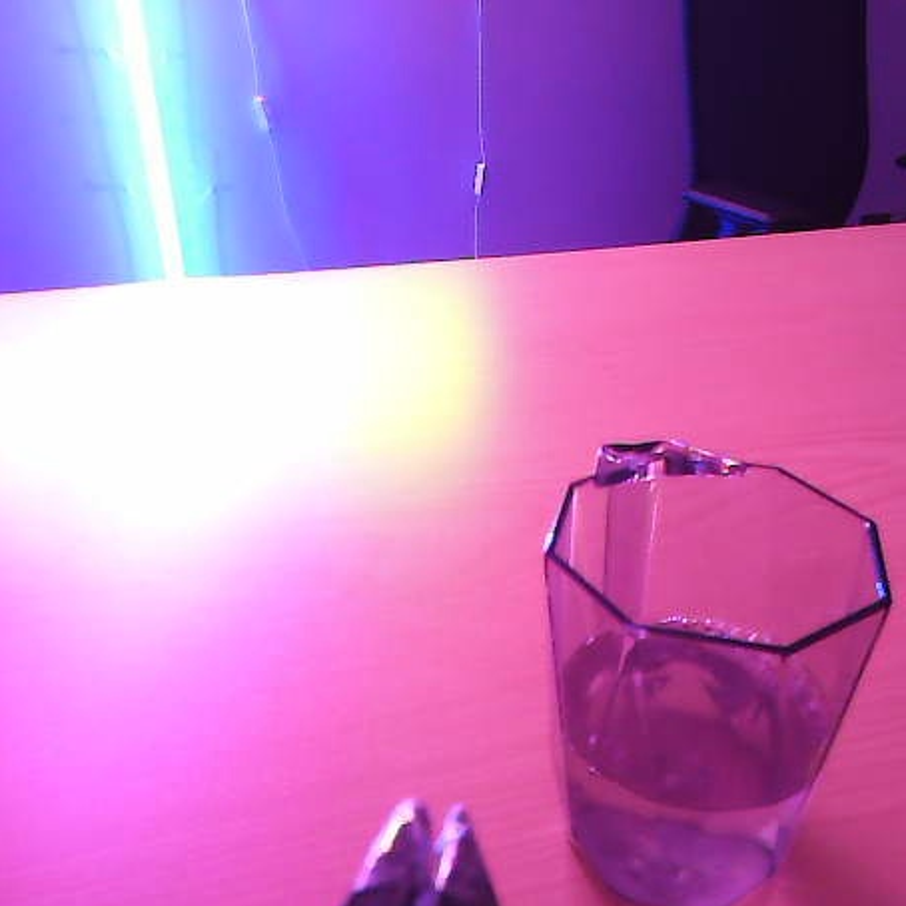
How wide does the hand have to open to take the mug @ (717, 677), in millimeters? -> roughly 72 mm
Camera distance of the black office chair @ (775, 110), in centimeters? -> roughly 163.9 cm
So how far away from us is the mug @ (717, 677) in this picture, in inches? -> roughly 7.4 in
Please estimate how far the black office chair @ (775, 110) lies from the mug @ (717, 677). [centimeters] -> roughly 166.6 cm
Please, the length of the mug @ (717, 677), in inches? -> roughly 4.8 in
